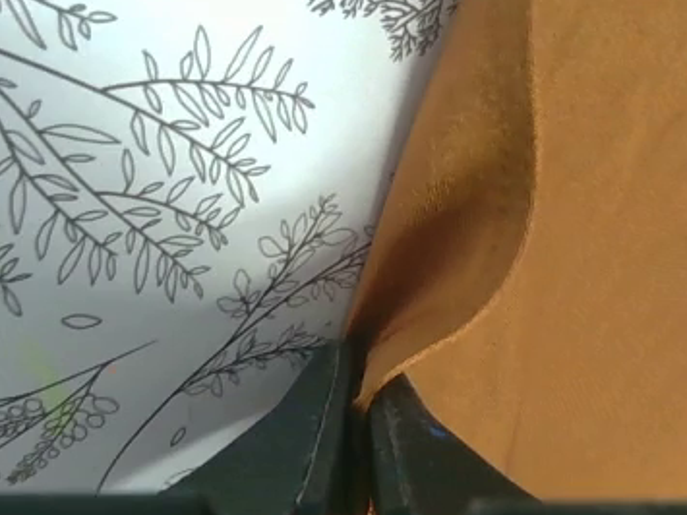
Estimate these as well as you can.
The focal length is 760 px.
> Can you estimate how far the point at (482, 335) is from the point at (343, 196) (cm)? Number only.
4.8
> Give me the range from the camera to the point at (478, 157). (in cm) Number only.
13.4
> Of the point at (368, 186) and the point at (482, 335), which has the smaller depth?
point at (368, 186)
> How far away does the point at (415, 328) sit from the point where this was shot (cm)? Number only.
14.4
